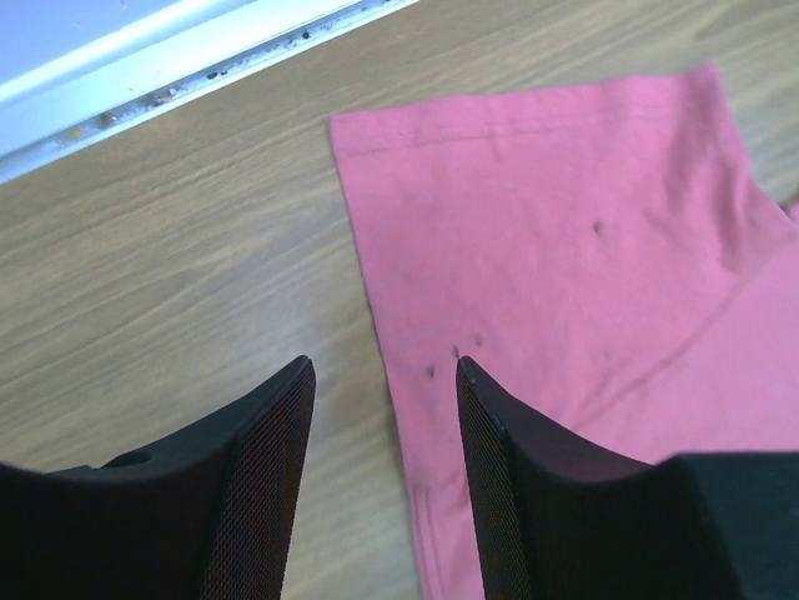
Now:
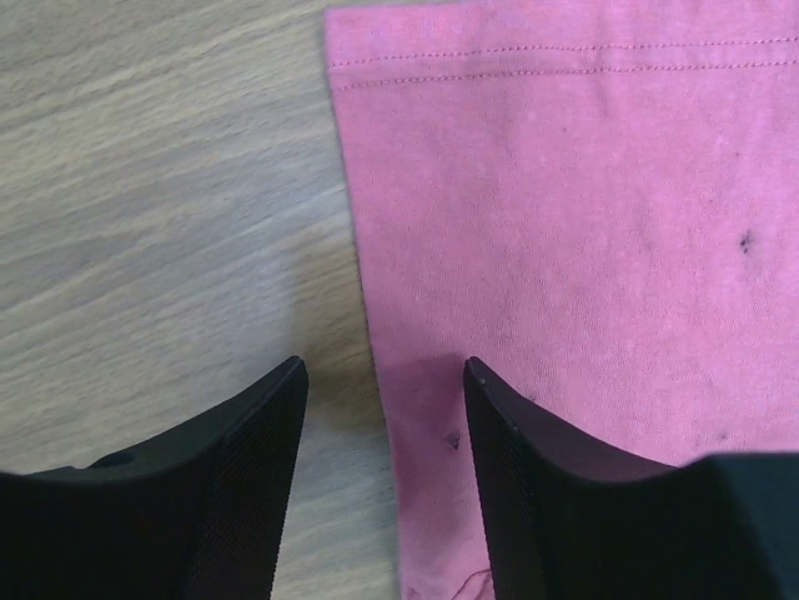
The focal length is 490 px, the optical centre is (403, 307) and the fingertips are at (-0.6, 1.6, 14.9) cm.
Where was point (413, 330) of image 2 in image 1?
[399, 301]
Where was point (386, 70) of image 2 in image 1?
[367, 145]
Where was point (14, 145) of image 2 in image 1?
[138, 218]
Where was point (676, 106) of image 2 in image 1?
[539, 152]
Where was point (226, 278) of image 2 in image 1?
[272, 285]
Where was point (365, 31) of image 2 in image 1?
[354, 125]
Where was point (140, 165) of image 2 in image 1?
[215, 222]
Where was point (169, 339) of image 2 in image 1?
[236, 330]
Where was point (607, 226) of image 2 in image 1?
[510, 225]
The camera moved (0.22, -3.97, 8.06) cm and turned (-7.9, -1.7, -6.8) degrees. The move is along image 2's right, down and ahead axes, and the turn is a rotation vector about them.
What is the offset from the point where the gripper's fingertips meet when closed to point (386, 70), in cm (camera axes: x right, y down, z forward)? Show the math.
Match in image 1: (367, 145)
Lens distortion: too large to triangulate
Depth ≈ 13.8 cm
Right of the camera = (x − centre x) × depth ÷ focal length = (386 − 403) × 13.8 ÷ 490 = -0.5 cm
Down from the camera = (y − centre y) × depth ÷ focal length = (70 − 307) × 13.8 ÷ 490 = -6.7 cm
From the fingertips = (right, down, depth) − fingertips = (-0.5, -6.7, 13.8) − (-0.6, 1.6, 14.9) = (0.1, -8.3, -1.1) cm
Between the fingers? no
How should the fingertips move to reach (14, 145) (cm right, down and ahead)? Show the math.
Match in image 1: (138, 218)
Lens distortion: small
With the camera's turn undone = (138, 218) rotated by (7.9, 1.7, 6.8) degrees = (163, 117)
Parallax in x = 163 − 14 = 149 px
Pixels from centre = 163 − 403 = -240 px
Depth = (focal length × move right − pixels from centre × move ahead) ÷ parallax = (490 × 0.22 − (-240) × 8.06) ÷ 149 = (107.8 − (-1934.4)) ÷ 149 = 2042.2 ÷ 149 = 13.7 cm
Right of the camera = (x − centre x) × depth ÷ focal length = (14 − 403) × 13.7 ÷ 490 = -10.9 cm
Down from the camera = (y − centre y) × depth ÷ focal length = (145 − 307) × 13.7 ÷ 490 = -4.5 cm
From the fingertips = (right, down, depth) − fingertips = (-10.9, -4.5, 13.7) − (-0.6, 1.6, 14.9) = (-10.3, -6.1, -1.2) cm
Between the fingers? no
